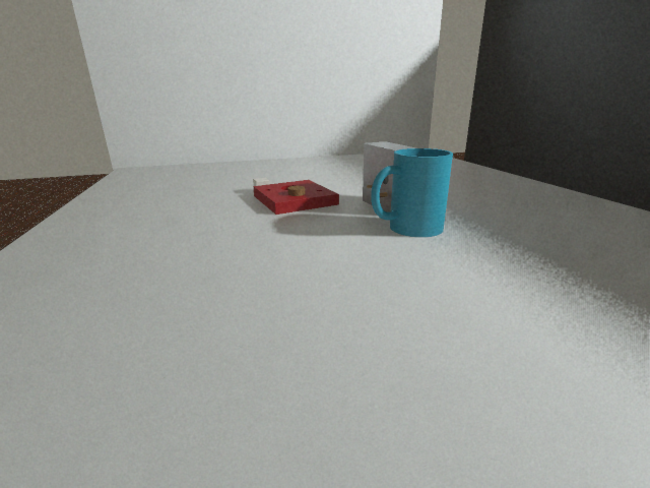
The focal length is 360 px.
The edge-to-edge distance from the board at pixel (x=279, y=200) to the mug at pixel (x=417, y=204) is 112 mm.
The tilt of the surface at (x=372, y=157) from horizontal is 90 degrees.
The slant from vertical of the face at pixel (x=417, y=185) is 0 degrees.
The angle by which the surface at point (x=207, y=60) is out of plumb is 0 degrees.
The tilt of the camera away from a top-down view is 67 degrees.
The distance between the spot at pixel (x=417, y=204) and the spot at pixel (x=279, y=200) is 209 mm.
